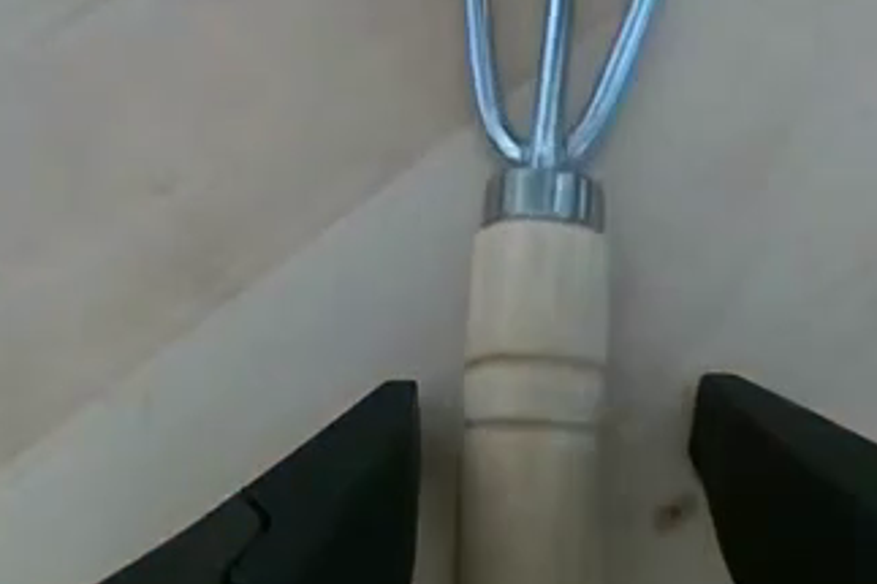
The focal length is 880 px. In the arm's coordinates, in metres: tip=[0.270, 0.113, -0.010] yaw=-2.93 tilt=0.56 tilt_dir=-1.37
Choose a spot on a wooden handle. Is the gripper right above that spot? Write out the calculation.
Wooden handle: at (536, 381)
Where the gripper would land: (552, 405)
Error right in the picture: about -0.003 m
Error up in the picture: about 0.002 m
Picture right, in the arm's axes = (cos(yaw), sin(yaw)) = (cos(-2.93), sin(-2.93)) = (-0.978, -0.210)
Picture up, in the arm's axes = (-sin(yaw), cos(yaw)) = (0.210, -0.978)
Move = error right * picture right + error up * picture up = -0.003 * (-0.978, -0.210) + 0.002 * (0.210, -0.978) = (0.003, -0.001) m
Target = tip + move = (0.270, 0.113) + (0.003, -0.001) = (0.273, 0.112) m
Distance to move = sqrt(0.003^2 + (-0.001)^2) = 0.003 m
Lined up (within 0.02 m)? 0.003 < 0.02, so yes
